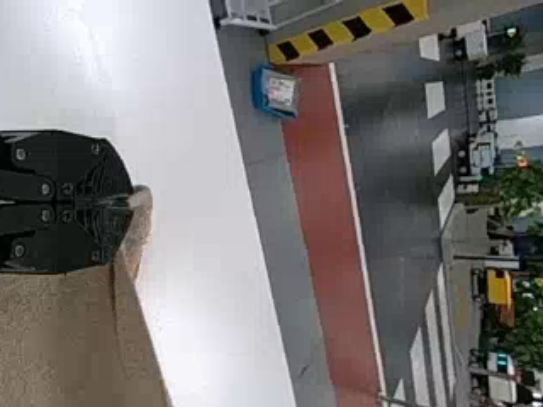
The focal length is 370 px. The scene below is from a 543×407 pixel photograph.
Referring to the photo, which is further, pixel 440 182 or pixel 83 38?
pixel 440 182

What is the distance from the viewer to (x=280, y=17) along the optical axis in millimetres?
1847

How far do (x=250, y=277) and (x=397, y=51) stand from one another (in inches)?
189.06

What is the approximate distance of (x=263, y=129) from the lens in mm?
1947

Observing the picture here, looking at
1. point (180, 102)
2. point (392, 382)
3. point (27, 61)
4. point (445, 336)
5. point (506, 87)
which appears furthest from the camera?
point (506, 87)

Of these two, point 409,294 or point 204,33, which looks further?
point 409,294

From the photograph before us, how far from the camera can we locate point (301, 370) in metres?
2.13

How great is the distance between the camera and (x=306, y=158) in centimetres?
237.2

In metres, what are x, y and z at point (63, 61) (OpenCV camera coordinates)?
(-0.158, -0.108, 0.270)

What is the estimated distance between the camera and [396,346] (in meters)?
3.80

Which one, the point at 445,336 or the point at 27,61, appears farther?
the point at 445,336

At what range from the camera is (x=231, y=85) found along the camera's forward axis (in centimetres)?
173.5

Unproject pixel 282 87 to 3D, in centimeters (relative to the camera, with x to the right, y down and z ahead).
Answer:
(5.5, -59.3, 187.2)

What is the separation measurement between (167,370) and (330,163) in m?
2.46

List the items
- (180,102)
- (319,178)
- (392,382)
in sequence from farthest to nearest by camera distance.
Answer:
1. (392,382)
2. (319,178)
3. (180,102)

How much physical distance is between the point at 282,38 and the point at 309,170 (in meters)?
0.84

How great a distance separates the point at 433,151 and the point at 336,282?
4268 millimetres

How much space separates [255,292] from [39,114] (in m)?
0.29

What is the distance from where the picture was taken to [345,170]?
9.551 feet

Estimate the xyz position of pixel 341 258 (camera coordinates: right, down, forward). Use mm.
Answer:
(525, 413, 2789)

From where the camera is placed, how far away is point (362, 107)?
131.93 inches

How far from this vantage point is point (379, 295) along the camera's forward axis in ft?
11.38

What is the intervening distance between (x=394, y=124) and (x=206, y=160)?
13.805ft
